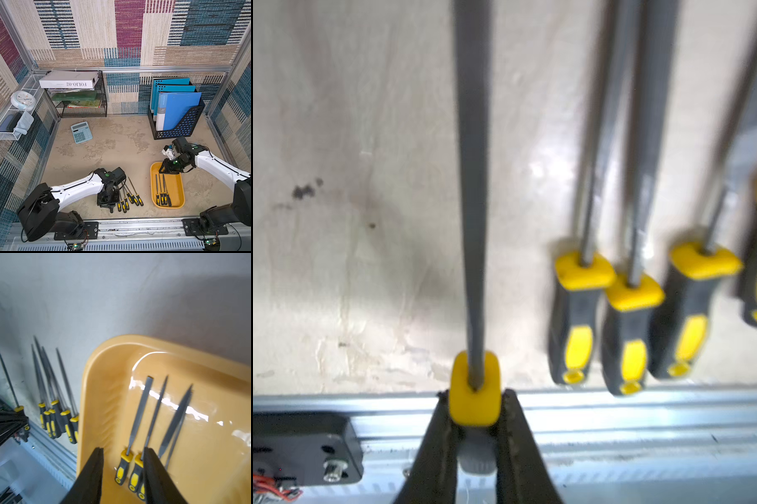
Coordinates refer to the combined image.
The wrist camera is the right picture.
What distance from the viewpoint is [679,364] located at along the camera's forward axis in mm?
114

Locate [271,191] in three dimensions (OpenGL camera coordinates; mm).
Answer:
(-61, 15, -69)

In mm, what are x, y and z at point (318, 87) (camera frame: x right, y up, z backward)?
(-40, 33, -57)

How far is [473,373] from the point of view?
3.20 inches

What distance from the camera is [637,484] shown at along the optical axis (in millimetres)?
242

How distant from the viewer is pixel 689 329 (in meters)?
0.104

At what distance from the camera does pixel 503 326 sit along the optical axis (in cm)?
11.2

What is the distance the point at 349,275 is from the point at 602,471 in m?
0.222

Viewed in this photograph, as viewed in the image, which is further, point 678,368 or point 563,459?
point 563,459

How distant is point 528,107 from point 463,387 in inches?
2.83

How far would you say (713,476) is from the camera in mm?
244

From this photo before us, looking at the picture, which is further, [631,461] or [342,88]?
[631,461]

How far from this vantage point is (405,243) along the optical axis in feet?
0.273

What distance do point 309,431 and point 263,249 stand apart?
9.9cm

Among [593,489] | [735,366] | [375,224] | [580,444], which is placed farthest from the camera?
[593,489]

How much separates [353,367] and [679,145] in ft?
0.454

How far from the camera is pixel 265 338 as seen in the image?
0.330 ft

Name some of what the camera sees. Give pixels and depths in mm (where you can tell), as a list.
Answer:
- loose files [631, 306]: 95 mm
- file [471, 175]
